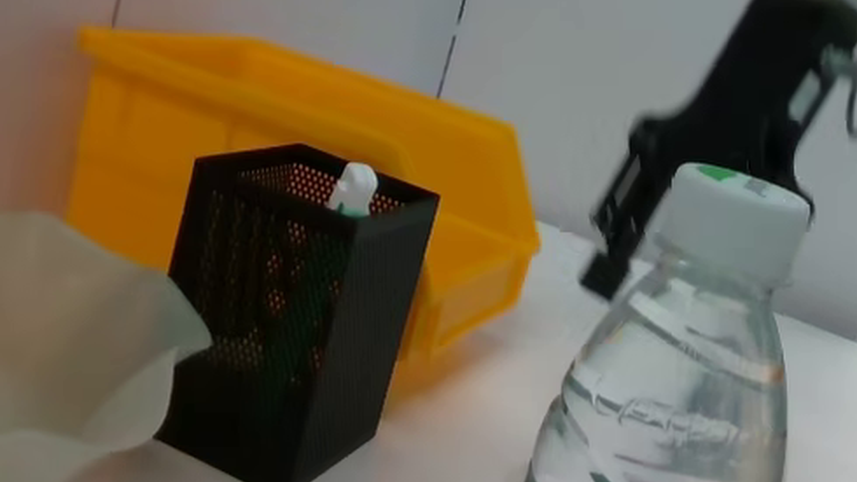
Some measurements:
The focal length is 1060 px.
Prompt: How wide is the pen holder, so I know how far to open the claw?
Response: 0.090 m

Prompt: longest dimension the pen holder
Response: 0.134 m

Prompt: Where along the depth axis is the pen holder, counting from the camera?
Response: 0.387 m

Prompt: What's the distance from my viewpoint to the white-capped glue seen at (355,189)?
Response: 0.406 m

